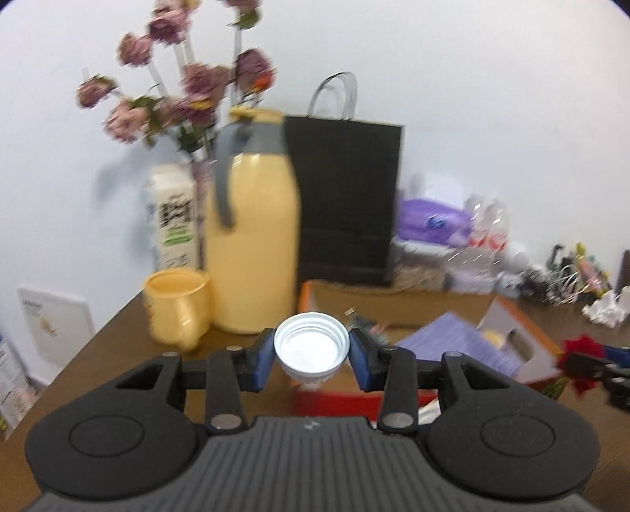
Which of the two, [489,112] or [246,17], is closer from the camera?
[246,17]

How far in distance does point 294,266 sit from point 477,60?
24.94 inches

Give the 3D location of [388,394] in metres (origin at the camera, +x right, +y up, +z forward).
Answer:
(0.021, -0.036, 0.072)

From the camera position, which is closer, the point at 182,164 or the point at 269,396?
the point at 269,396

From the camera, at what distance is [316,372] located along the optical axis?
0.408 feet

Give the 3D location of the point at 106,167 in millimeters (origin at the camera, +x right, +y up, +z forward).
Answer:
(-513, 238, 572)

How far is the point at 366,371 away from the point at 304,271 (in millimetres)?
443

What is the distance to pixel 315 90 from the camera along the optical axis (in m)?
0.531

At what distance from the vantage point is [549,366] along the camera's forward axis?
0.267 meters

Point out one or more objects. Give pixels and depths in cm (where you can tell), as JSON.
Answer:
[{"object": "worktop", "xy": [117, 338], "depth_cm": 35.1}, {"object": "red rose", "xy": [582, 346]}, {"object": "open red cardboard box", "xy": [512, 315], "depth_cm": 37.7}, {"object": "yellow mug", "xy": [177, 307], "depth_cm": 33.4}, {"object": "white bottle cap", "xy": [311, 348], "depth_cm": 13.2}]

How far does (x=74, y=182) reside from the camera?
57.8 centimetres

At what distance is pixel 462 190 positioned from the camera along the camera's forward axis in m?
0.528

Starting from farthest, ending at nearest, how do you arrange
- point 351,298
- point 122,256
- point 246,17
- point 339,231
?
point 122,256
point 339,231
point 351,298
point 246,17

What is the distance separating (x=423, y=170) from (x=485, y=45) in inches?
15.20

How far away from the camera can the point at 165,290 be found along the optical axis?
1.322 ft

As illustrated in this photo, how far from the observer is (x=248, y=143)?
1.149 ft

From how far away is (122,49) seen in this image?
0.308 meters

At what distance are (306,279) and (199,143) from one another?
0.316 meters
